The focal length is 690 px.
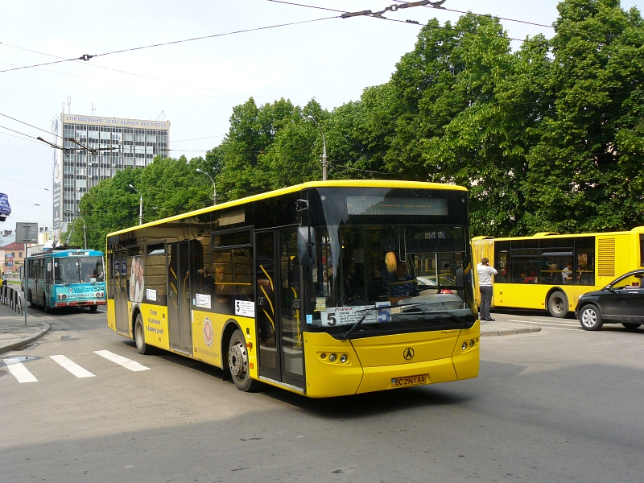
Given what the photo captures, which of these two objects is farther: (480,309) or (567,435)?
(480,309)

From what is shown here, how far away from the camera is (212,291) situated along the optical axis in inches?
424

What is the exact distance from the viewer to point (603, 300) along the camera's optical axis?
57.9ft

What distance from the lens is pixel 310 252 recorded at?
776 cm

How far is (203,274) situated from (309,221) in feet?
12.4

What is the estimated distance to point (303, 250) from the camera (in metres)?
7.74

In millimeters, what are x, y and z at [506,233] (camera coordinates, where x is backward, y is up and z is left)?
(-33125, 366, -8836)

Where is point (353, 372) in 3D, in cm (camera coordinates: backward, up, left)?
(-778, -147, -36)

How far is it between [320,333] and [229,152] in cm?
5424

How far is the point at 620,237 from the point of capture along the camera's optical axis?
2123 centimetres

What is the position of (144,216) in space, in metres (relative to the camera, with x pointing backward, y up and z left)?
(-79.69, 2.83, 20.42)

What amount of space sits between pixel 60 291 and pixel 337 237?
2553 cm

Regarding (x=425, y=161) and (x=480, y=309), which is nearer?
(x=480, y=309)

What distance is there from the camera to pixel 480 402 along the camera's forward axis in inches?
343

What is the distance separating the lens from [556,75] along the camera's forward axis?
2923 centimetres

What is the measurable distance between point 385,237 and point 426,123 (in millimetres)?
28518

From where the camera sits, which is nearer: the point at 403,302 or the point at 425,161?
the point at 403,302

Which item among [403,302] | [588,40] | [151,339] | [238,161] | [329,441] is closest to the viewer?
[329,441]

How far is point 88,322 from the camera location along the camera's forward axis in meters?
26.2

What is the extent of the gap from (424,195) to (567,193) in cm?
2237

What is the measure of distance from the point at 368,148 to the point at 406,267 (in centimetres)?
3351

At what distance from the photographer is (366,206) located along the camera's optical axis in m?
8.09

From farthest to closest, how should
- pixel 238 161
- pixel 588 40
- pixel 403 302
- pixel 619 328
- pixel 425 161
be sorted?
pixel 238 161 > pixel 425 161 > pixel 588 40 > pixel 619 328 > pixel 403 302
